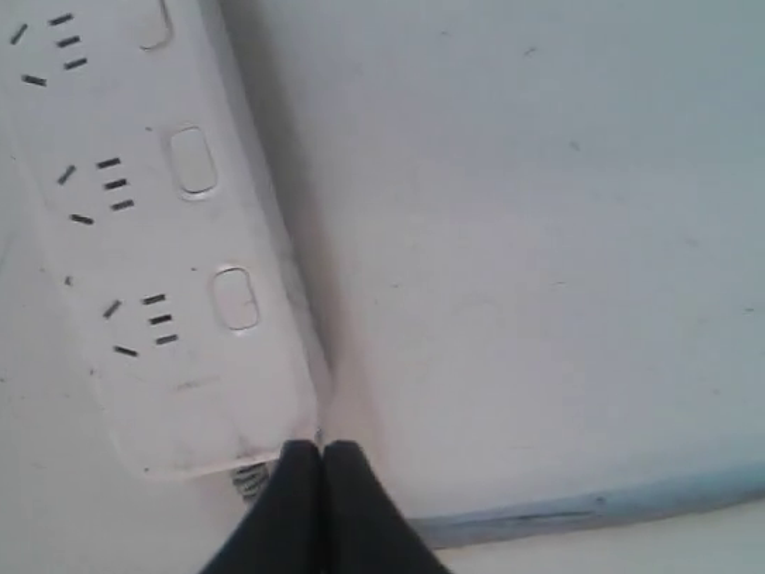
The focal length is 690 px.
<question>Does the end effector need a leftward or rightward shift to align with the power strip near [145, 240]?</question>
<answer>left</answer>
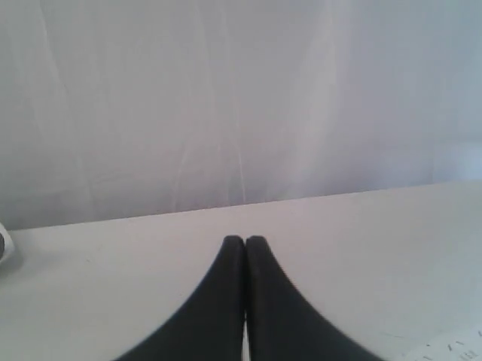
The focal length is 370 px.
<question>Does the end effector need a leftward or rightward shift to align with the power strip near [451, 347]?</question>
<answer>right</answer>
